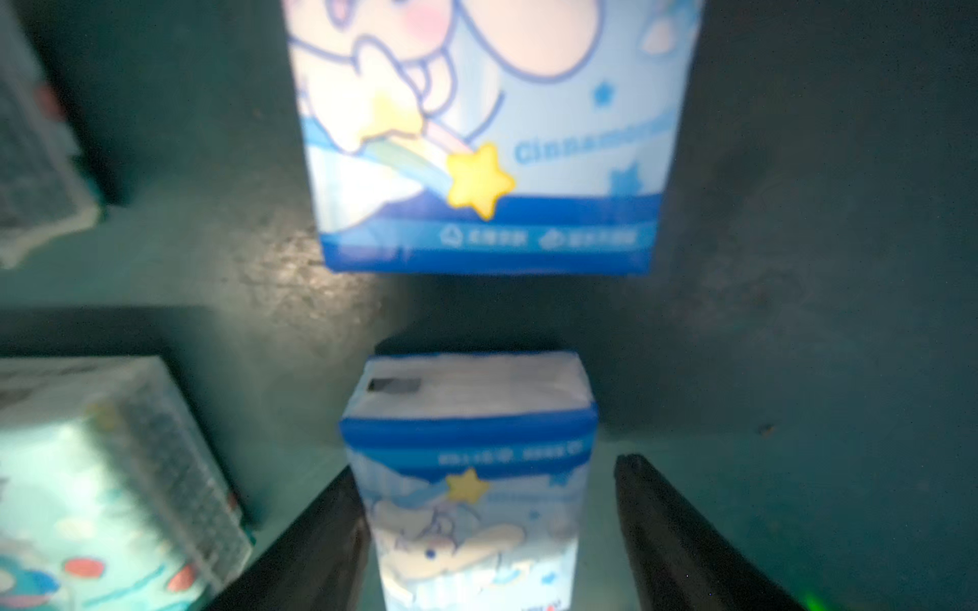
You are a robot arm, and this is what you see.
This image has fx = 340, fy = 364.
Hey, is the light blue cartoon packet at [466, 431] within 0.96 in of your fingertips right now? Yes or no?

No.

